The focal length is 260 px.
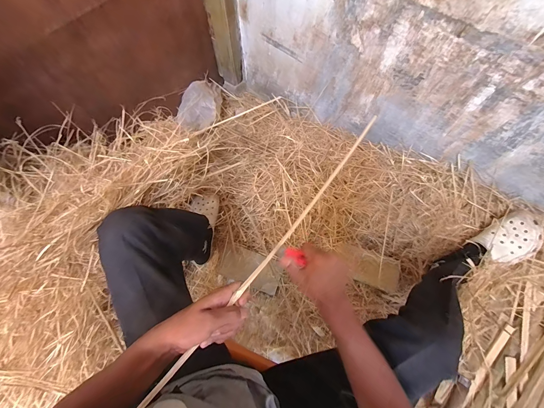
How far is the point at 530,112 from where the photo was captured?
570mm

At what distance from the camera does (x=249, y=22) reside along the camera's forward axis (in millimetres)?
919

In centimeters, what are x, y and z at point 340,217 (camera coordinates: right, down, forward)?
(23.6, 4.7, 89.9)

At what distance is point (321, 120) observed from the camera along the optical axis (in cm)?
100.6

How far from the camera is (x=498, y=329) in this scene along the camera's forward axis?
0.675 meters

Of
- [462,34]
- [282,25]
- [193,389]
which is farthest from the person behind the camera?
[282,25]

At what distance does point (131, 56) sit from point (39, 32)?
8.96 inches

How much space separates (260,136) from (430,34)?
666 mm

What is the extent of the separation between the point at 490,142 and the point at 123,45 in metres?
1.075

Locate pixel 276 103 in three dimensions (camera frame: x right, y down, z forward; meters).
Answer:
(0.019, -0.424, 1.093)

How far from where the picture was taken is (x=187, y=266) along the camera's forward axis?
2.976ft

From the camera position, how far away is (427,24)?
22.91 inches

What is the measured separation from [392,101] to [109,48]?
0.852m

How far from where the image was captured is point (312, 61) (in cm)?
86.4

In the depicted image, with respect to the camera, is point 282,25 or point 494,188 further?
point 282,25

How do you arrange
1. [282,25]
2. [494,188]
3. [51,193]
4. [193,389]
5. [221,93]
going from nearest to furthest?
[193,389] < [51,193] < [494,188] < [282,25] < [221,93]

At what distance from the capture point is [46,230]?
626 millimetres

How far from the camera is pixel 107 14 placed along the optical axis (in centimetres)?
71.3

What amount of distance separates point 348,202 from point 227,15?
2.593ft

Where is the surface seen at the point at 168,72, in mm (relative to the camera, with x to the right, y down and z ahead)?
(-388, -493, 977)

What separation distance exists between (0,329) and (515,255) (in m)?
1.202

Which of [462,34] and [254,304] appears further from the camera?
[254,304]

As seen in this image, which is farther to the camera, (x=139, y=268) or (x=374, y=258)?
(x=374, y=258)
